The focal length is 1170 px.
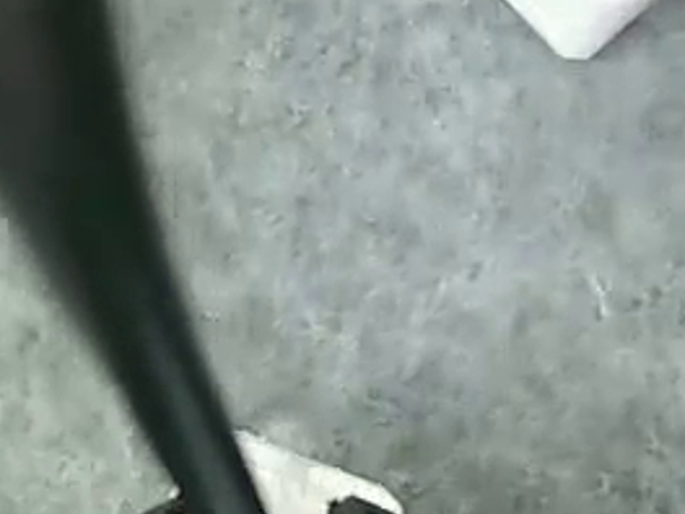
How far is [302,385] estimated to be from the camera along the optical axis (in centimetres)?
16.8

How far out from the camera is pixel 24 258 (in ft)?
0.552

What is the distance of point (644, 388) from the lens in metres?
0.170

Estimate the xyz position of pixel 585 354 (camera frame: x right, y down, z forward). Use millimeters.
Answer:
(36, 14, 170)

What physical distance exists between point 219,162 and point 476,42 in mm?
42

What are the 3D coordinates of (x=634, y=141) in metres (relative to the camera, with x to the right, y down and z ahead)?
(0.043, -0.017, 0.174)

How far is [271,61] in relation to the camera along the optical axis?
173 millimetres

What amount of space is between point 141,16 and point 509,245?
0.063 meters

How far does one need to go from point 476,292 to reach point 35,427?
0.066m

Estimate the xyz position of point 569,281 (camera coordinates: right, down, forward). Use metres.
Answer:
(0.033, 0.004, 0.171)

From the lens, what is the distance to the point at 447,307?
170mm

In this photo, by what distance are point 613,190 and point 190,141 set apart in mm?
62

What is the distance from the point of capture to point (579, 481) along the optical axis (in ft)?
0.551

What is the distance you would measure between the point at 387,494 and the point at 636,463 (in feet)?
0.122

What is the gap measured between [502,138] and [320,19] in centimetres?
3.2

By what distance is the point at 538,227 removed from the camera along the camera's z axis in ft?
0.565

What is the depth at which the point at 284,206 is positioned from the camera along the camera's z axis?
17.1 centimetres

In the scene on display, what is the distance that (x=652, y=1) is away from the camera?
0.177m
